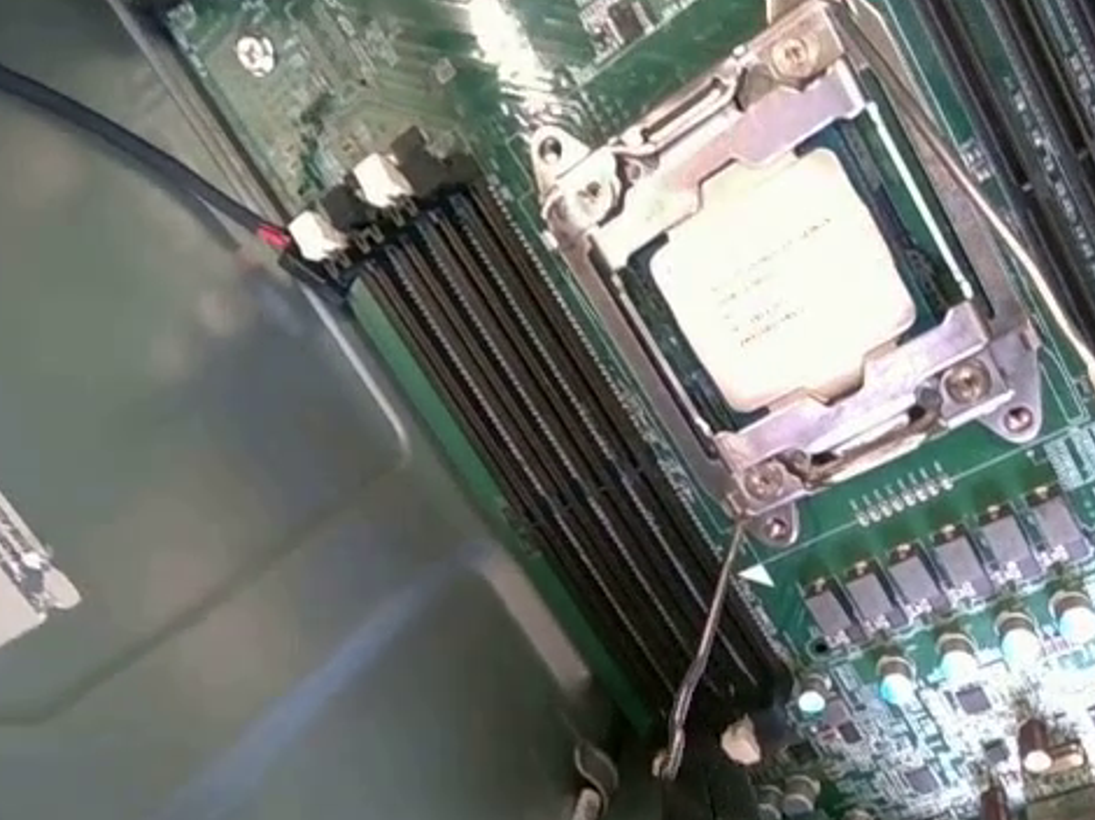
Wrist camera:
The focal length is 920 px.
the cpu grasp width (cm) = 4
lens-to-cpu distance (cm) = 18
